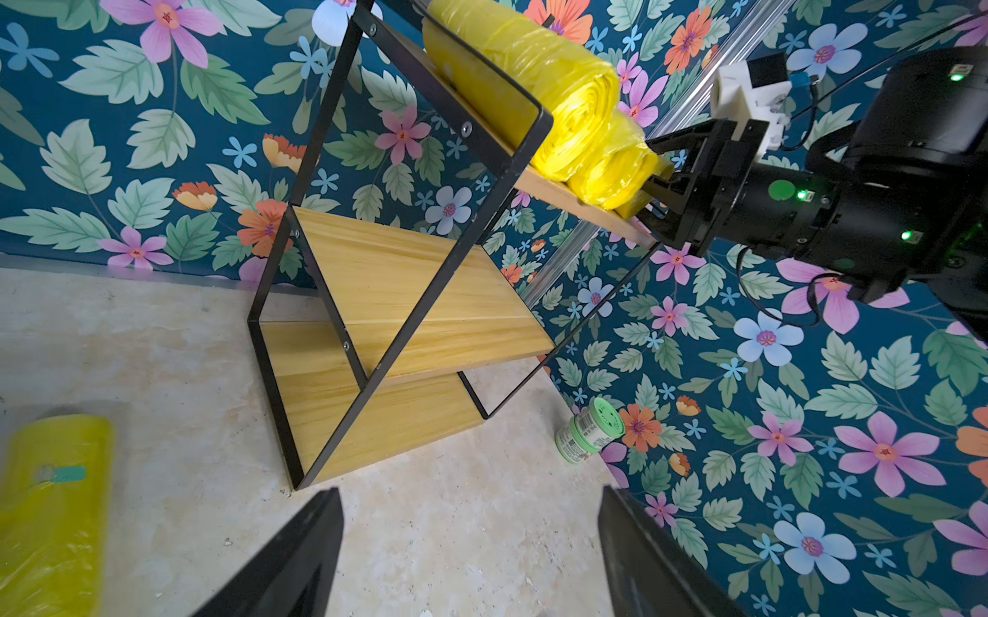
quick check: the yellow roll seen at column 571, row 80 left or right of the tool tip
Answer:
Right
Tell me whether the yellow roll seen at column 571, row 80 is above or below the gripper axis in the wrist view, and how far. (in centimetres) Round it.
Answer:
Up: 11cm
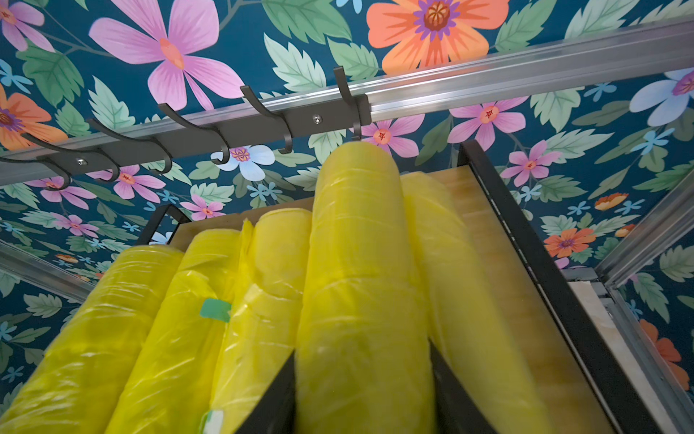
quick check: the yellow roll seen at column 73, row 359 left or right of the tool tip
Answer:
Left
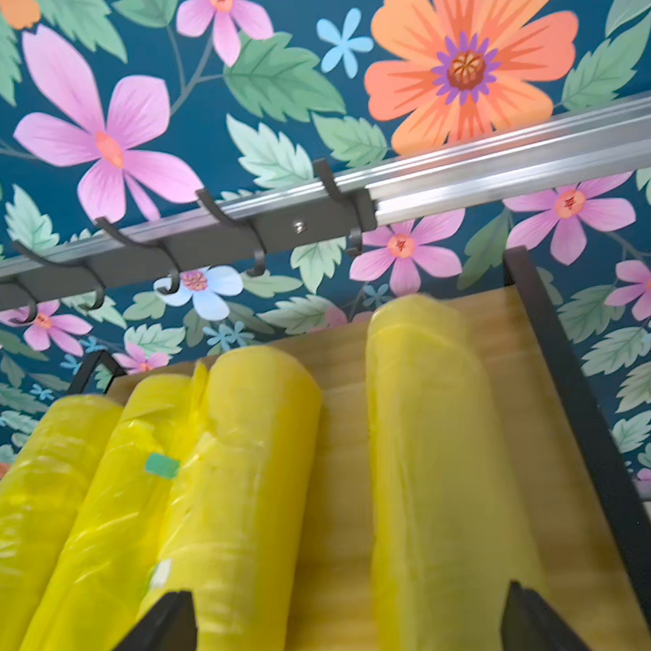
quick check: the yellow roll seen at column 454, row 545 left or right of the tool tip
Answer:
Right
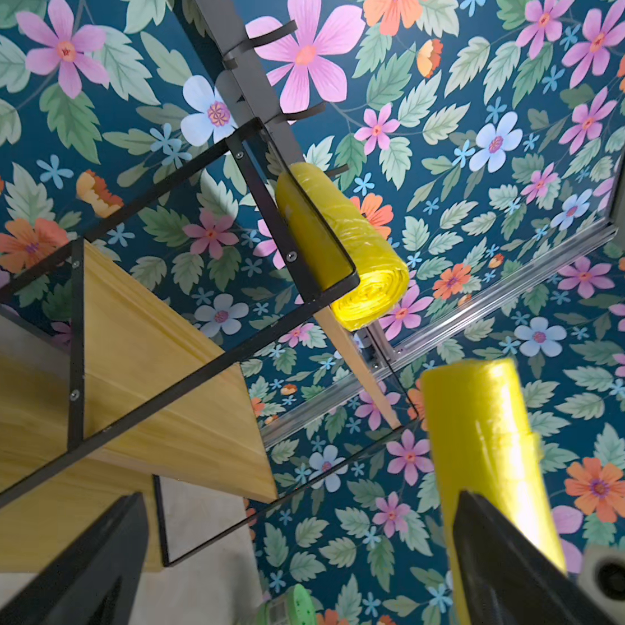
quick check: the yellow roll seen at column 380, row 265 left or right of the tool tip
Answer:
Right
